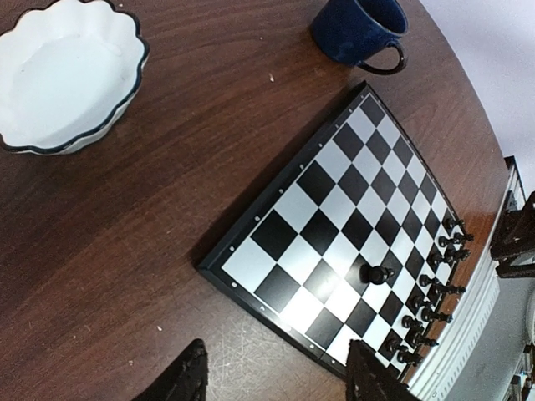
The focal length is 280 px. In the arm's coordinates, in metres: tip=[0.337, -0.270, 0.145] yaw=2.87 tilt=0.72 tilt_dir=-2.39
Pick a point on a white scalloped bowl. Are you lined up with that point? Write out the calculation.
White scalloped bowl: pixel (73, 56)
Going straight down, the gripper lands at: (207, 300)
Offset right in the image ≈ -0.140 m
Offset up in the image ≈ 0.194 m
Image right, in the arm's axes = (cos(yaw), sin(yaw)) = (cos(2.87), sin(2.87)) = (-0.963, 0.268)
Image up, in the arm's axes = (-sin(yaw), cos(yaw)) = (-0.268, -0.963)
Move = offset right × image right + offset up × image up = -0.140 × (-0.963, 0.268) + 0.194 × (-0.268, -0.963) = (0.083, -0.224) m
Goal = tip + move = (0.337, -0.270) + (0.083, -0.224) = (0.420, -0.494) m
Length of the move = √(0.083² + (-0.224)²) = 0.239 m
Lined up (within 0.02 m)? 0.239 ≥ 0.02, so no
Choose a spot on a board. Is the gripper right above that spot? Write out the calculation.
Board: pixel (357, 200)
Going straight down, the gripper lands at: (207, 300)
Offset right in the image ≈ 0.140 m
Offset up in the image ≈ 0.090 m
Image right, in the arm's axes = (cos(yaw), sin(yaw)) = (cos(2.87), sin(2.87)) = (-0.963, 0.268)
Image up, in the arm's axes = (-sin(yaw), cos(yaw)) = (-0.268, -0.963)
Move = offset right × image right + offset up × image up = 0.140 × (-0.963, 0.268) + 0.090 × (-0.268, -0.963) = (-0.159, -0.049) m
Goal = tip + move = (0.337, -0.270) + (-0.159, -0.049) = (0.178, -0.319) m
Length of the move = √((-0.159)² + (-0.049)²) = 0.166 m
Lined up (within 0.02 m)? 0.166 ≥ 0.02, so no
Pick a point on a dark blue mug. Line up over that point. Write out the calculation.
Dark blue mug: pixel (352, 29)
Going straight down, the gripper lands at: (207, 300)
Offset right in the image ≈ 0.118 m
Offset up in the image ≈ 0.264 m
Image right, in the arm's axes = (cos(yaw), sin(yaw)) = (cos(2.87), sin(2.87)) = (-0.963, 0.268)
Image up, in the arm's axes = (-sin(yaw), cos(yaw)) = (-0.268, -0.963)
Move = offset right × image right + offset up × image up = 0.118 × (-0.963, 0.268) + 0.264 × (-0.268, -0.963) = (-0.184, -0.223) m
Goal = tip + move = (0.337, -0.270) + (-0.184, -0.223) = (0.153, -0.493) m
Length of the move = √((-0.184)² + (-0.223)²) = 0.289 m
Lined up before moving (within 0.02 m)? 0.289 ≥ 0.02, so no
